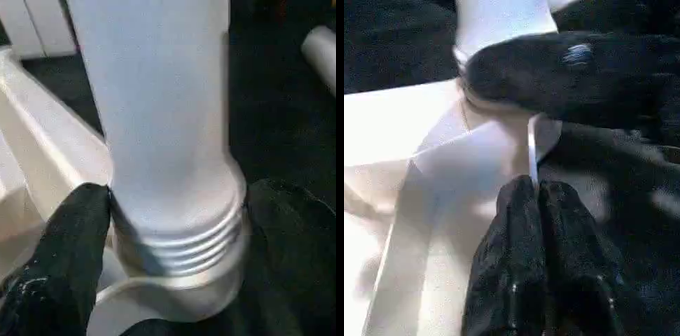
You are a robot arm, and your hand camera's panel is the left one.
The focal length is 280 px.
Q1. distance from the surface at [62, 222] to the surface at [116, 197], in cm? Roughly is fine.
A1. roughly 2 cm

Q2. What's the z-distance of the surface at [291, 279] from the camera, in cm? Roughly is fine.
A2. roughly 6 cm

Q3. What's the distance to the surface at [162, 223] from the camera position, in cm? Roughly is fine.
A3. roughly 7 cm

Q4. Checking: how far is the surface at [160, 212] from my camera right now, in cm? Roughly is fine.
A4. roughly 7 cm

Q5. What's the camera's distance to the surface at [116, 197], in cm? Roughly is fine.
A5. roughly 8 cm

